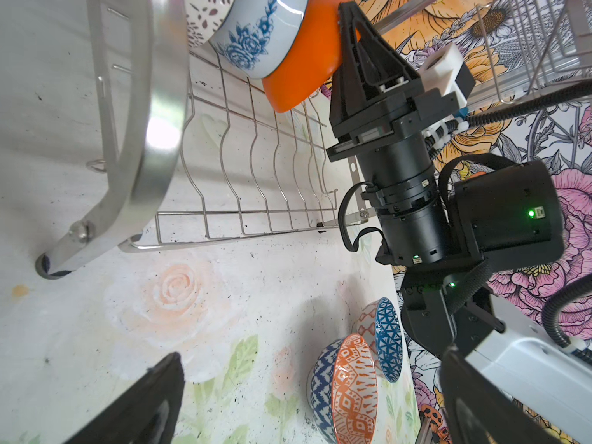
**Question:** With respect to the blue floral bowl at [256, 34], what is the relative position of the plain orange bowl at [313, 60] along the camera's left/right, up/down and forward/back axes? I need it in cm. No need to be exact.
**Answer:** 4 cm to the right, 1 cm down and 2 cm forward

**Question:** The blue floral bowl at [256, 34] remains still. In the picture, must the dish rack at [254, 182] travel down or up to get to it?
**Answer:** up

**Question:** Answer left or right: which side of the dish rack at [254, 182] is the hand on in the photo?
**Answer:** right

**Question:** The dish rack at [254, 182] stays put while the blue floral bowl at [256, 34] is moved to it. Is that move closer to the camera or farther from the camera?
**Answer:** farther

